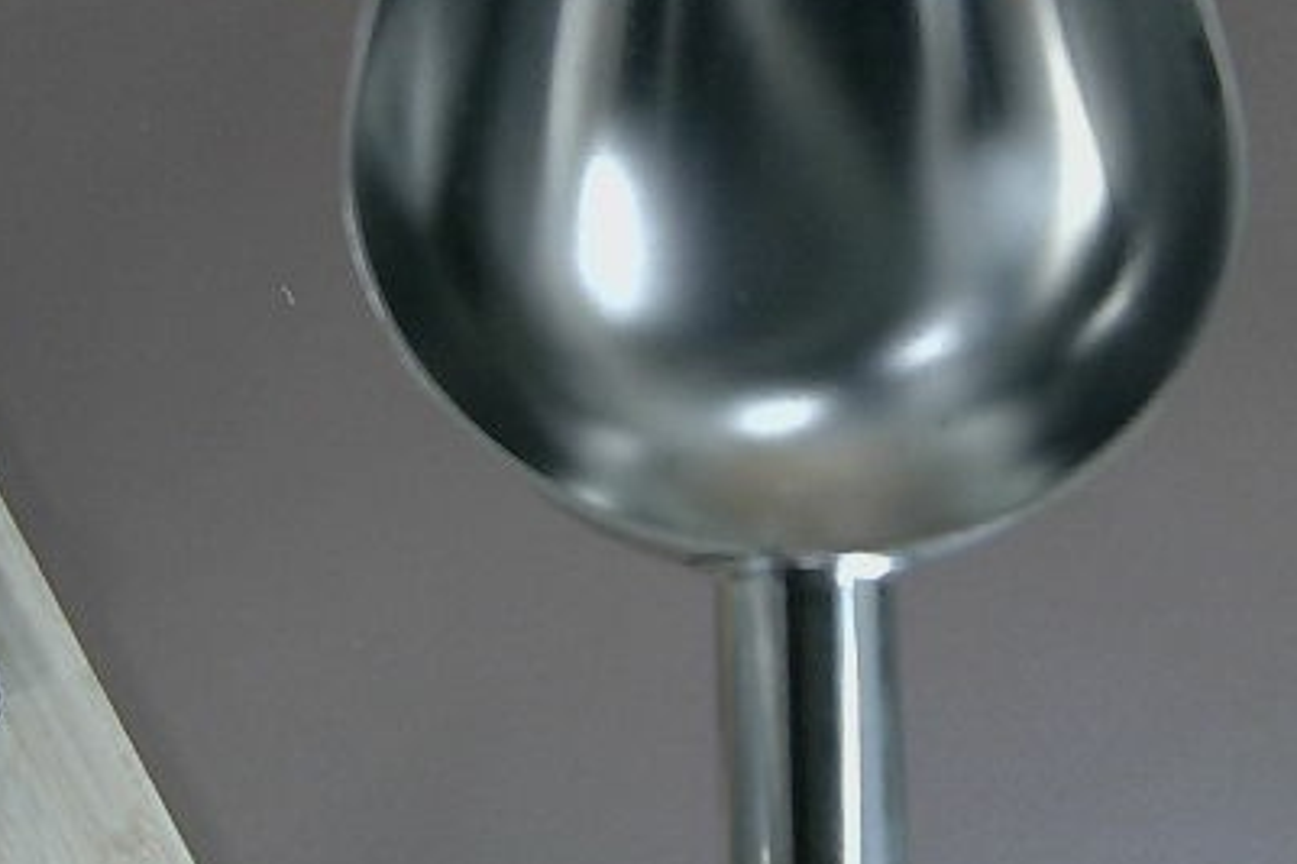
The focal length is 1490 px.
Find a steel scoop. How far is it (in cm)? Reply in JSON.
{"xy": [794, 121], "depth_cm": 12.7}
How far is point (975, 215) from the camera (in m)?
0.131
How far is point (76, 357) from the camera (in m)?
0.403
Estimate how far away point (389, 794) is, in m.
0.410
